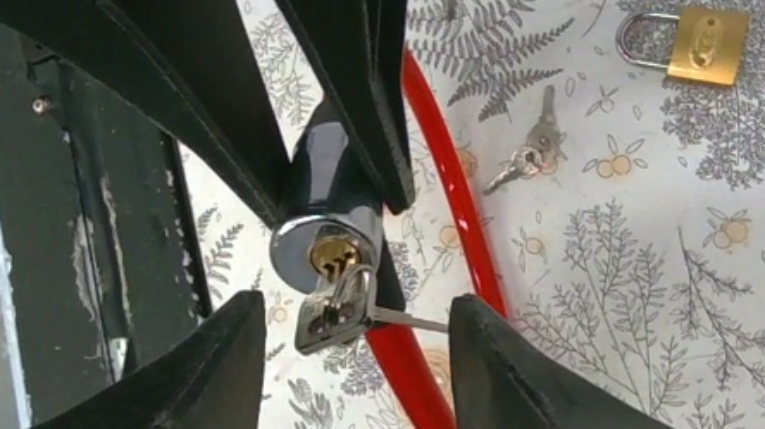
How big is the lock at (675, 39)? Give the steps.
Actual span ~ 5.9 cm
Endpoints: (616, 31), (743, 50)
Span in the image = sqrt((743 - 616)**2 + (50 - 31)**2) = 128 px
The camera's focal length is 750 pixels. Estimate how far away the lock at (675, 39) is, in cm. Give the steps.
Distance = focal length * actual span / span in the image = 750 * 5.9 / 128 = 34.6 cm
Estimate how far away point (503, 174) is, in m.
0.38
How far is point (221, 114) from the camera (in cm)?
16.4
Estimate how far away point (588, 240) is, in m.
0.37
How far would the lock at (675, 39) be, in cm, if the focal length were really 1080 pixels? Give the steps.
Distance = focal length * actual span / span in the image = 1080 * 5.9 / 128 = 49.8 cm
